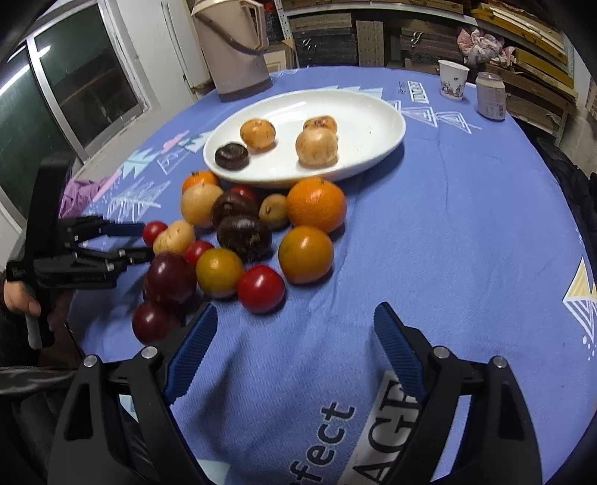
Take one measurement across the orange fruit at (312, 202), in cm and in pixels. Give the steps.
Actual size ~ 4.6 cm
Opposite edges: (286, 197), (346, 209)
Apparent size = sqrt((346 - 286)**2 + (209 - 197)**2) = 61 px
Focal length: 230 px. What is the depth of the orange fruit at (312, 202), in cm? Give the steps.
Distance from the camera = focal length * actual size / apparent size = 230 * 4.6 / 61 = 17.3 cm
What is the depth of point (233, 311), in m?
0.162
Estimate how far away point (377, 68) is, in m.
0.510
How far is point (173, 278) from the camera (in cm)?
13.7
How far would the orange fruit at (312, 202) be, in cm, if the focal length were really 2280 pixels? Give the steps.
Distance from the camera = focal length * actual size / apparent size = 2280 * 4.6 / 61 = 171.9 cm
